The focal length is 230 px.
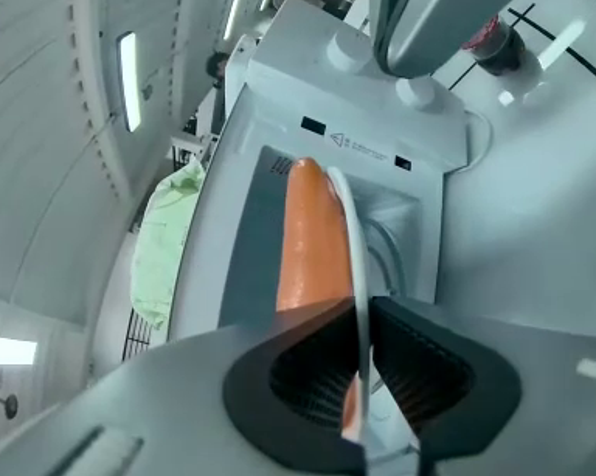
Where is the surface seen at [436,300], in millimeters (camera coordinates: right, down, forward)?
(152, 78, 237)

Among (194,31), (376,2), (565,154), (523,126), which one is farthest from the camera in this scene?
(194,31)

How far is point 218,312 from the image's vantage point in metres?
0.17

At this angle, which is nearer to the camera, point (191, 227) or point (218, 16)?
point (191, 227)

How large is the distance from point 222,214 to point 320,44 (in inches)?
6.21

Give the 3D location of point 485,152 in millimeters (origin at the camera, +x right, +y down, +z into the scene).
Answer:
(202, -89, 190)

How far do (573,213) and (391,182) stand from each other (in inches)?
6.64

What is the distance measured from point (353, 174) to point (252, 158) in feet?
0.29

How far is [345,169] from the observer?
0.20 m

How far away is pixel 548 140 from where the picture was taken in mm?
119

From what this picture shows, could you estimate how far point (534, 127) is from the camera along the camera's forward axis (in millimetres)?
131

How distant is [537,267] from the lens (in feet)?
0.43

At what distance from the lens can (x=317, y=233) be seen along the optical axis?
0.13 meters

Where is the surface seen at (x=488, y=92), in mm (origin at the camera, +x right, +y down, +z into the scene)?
(221, -172, 182)

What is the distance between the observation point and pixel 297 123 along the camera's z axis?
184 mm

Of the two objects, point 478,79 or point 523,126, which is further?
point 478,79

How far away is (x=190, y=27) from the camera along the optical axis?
2.66m

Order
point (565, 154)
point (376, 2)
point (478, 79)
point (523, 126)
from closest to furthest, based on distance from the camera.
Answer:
point (376, 2) < point (565, 154) < point (523, 126) < point (478, 79)

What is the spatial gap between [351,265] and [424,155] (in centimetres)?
17.0

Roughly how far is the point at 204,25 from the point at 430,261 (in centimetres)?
460.3

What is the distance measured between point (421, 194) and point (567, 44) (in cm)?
23.8

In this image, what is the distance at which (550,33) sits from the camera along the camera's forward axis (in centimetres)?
9.0

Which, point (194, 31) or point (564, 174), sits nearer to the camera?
point (564, 174)
